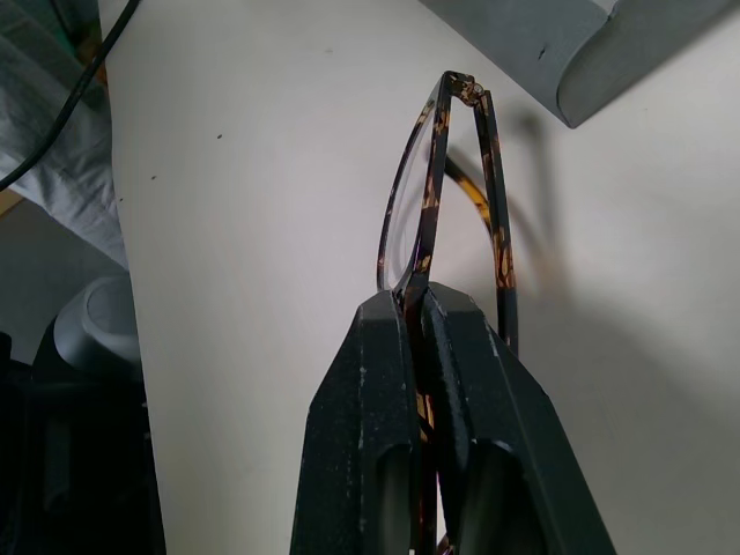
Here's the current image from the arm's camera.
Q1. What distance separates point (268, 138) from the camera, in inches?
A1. 7.7 inches.

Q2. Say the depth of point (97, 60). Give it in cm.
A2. About 29.4 centimeters from the camera.

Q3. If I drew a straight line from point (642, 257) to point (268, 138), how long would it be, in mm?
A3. Around 148 millimeters, point to point.

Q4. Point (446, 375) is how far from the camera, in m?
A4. The camera is 0.069 meters from point (446, 375).

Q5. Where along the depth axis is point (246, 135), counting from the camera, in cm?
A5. Roughly 20.2 centimeters from the viewpoint.

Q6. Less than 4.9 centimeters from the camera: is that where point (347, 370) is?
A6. no

